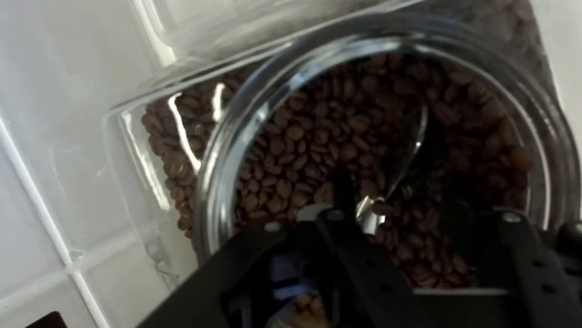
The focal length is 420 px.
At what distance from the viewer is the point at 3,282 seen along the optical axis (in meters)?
0.24

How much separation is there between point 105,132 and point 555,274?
25.7cm

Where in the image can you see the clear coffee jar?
(215, 193)

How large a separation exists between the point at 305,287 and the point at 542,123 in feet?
0.30

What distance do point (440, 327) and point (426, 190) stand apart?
0.10m

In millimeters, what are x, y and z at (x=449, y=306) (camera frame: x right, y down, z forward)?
(35, 31, 90)

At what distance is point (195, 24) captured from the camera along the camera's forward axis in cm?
28.5

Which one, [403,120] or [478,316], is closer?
[478,316]

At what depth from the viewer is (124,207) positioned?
0.28 metres

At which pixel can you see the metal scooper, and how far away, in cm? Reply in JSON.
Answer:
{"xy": [372, 218], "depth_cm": 18.7}

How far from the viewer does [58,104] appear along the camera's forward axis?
25.6cm

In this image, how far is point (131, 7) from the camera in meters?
0.28

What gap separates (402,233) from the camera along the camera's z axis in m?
0.18

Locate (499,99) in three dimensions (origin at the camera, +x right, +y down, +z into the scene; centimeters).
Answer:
(7.0, -2.2, 13.4)

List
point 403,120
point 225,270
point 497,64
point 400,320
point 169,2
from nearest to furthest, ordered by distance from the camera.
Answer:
point 400,320 < point 225,270 < point 497,64 < point 403,120 < point 169,2

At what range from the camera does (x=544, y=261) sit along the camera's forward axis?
9.4cm

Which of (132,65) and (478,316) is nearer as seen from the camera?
(478,316)

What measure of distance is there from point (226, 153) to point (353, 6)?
0.08 meters

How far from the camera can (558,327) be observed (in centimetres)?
7.2
